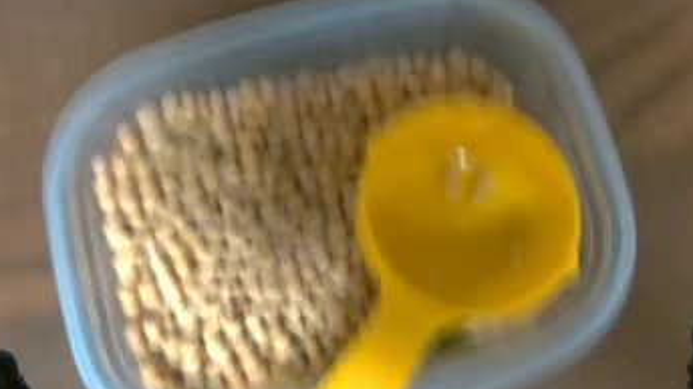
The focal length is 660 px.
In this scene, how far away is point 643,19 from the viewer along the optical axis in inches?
10.70

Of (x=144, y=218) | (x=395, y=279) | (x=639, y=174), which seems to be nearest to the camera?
(x=395, y=279)

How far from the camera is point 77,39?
27.0cm

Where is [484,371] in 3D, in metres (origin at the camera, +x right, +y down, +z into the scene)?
(0.037, 0.048, 0.178)

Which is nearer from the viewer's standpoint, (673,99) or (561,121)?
(561,121)

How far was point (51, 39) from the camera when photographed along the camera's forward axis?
27.0 cm

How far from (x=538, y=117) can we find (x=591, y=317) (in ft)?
0.21

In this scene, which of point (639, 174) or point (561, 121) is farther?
point (639, 174)

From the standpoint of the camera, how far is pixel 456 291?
7.20 inches

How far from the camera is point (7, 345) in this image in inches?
9.74

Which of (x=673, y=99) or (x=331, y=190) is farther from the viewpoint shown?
(x=673, y=99)

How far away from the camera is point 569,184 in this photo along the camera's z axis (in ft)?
0.63

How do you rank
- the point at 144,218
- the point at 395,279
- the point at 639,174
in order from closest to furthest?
1. the point at 395,279
2. the point at 144,218
3. the point at 639,174

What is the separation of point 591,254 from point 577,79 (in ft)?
0.17

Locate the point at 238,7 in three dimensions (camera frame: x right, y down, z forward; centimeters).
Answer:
(-4.5, -7.9, 27.3)

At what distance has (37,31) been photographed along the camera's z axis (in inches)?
10.66

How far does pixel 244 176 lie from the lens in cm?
20.6

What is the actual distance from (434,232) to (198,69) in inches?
3.35

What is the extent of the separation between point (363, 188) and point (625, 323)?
129 millimetres

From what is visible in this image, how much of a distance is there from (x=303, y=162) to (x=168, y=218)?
0.05 metres

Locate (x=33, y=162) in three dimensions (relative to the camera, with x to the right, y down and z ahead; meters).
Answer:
(-0.126, -0.013, 0.260)

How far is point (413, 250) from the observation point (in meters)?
0.19

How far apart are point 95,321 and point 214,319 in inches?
1.33
